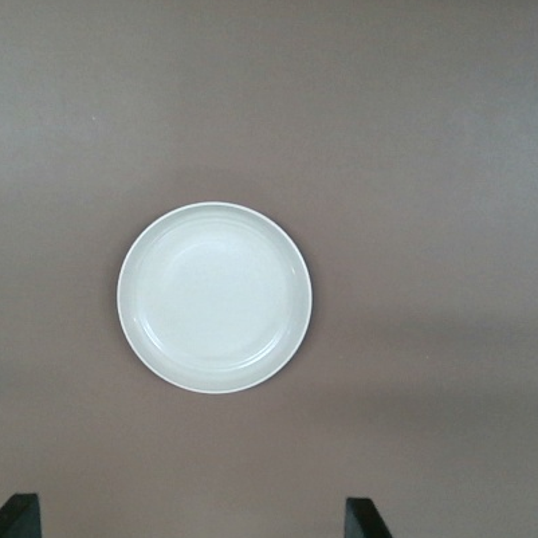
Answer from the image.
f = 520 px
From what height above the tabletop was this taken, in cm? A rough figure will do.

approximately 54 cm

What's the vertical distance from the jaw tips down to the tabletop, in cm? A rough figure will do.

approximately 40 cm

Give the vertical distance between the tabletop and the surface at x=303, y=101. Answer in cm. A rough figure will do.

approximately 0 cm

